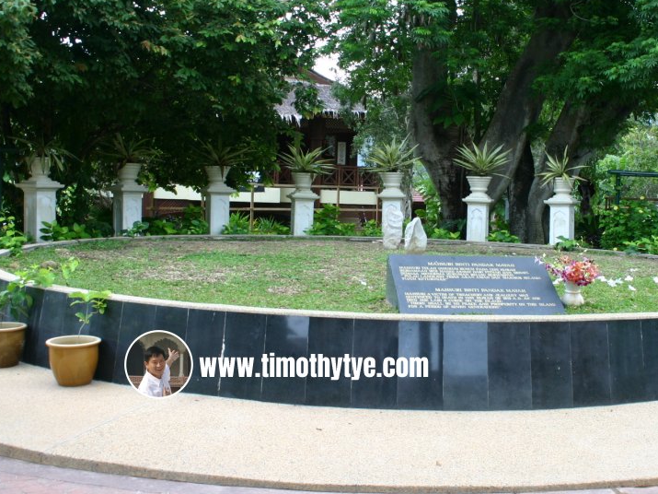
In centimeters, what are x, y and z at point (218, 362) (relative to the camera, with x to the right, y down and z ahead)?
(-82, 86, 609)

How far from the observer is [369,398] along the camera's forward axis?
5.81 m

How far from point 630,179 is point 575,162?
8769mm

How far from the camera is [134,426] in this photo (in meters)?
5.37

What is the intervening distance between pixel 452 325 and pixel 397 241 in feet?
18.3

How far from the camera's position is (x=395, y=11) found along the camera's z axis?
1366 centimetres

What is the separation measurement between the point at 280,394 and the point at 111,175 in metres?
9.84

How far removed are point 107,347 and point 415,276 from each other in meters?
2.64

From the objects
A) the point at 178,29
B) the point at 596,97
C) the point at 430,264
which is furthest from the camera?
the point at 596,97

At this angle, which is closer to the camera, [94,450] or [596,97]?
[94,450]

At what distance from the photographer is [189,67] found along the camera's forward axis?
12663 millimetres

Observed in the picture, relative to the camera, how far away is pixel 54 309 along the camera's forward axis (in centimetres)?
691

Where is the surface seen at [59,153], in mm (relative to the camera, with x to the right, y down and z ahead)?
(-4213, -1476, 12889)

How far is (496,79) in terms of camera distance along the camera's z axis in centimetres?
1831

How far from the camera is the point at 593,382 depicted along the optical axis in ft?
19.3

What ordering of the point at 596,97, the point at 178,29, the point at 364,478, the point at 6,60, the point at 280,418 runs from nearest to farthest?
the point at 364,478 < the point at 280,418 < the point at 6,60 < the point at 178,29 < the point at 596,97

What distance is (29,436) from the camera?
5134mm

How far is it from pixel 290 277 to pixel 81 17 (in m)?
4.90

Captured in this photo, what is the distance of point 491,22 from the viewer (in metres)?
16.3

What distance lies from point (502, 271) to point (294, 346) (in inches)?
92.2

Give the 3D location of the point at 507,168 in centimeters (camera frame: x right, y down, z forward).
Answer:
(366, -161, 1608)

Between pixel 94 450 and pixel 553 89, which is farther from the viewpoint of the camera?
pixel 553 89

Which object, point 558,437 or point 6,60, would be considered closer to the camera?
point 558,437
